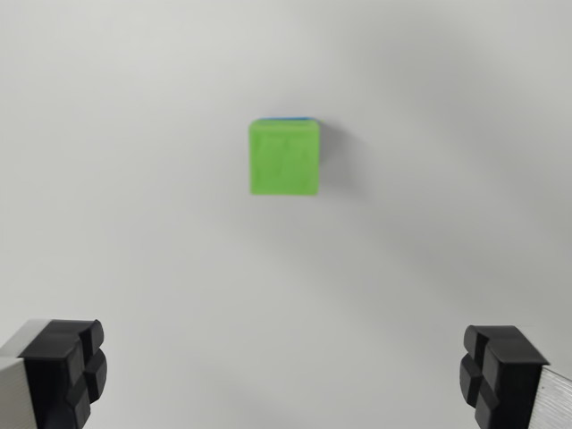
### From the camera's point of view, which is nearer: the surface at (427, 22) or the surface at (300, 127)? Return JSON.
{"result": "surface at (300, 127)"}

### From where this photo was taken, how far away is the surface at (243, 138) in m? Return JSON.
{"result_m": 0.452}

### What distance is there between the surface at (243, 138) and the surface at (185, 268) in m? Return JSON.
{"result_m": 0.156}

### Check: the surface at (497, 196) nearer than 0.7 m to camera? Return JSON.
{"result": true}

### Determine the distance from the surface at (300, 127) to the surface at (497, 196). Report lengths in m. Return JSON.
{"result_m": 0.242}

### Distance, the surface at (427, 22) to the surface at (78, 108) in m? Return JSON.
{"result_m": 0.343}

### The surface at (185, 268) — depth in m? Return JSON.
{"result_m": 0.492}

